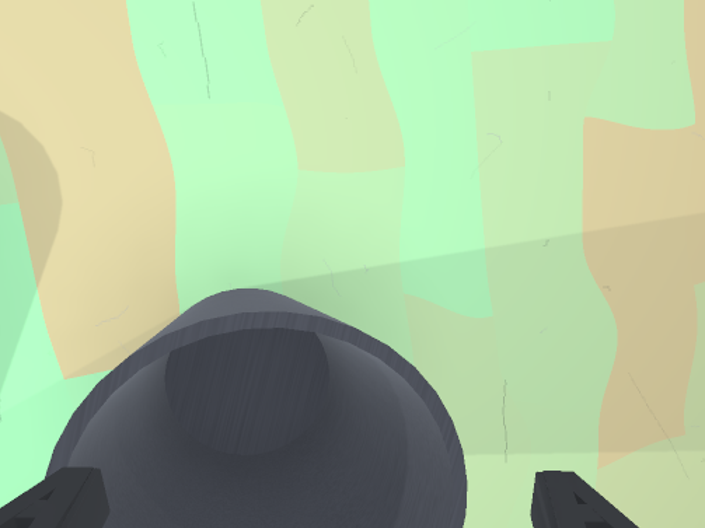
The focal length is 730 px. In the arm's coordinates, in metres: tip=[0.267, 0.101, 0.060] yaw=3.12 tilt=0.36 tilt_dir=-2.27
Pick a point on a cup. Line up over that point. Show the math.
Cup: pixel (262, 492)
Going straight down, the gripper lands at: (267, 318)
Error right in the image ≈ -0.004 m
Error up in the image ≈ -0.046 m
Image right, in the arm's axes = (cos(yaw), sin(yaw)) = (cos(3.12), sin(3.12)) = (-1.000, 0.022)
Image up, in the arm's axes = (-sin(yaw), cos(yaw)) = (-0.022, -1.000)
Move = error right × image right + error up × image up = -0.004 × (-1.000, 0.022) + (-0.046) × (-0.022, -1.000) = (0.005, 0.046) m
Goal = tip + move = (0.267, 0.101) + (0.005, 0.046) = (0.272, 0.147) m
Length of the move = √(0.005² + 0.046²) = 0.046 m
Lined up before moving (within 0.02 m)? 0.046 ≥ 0.02, so no
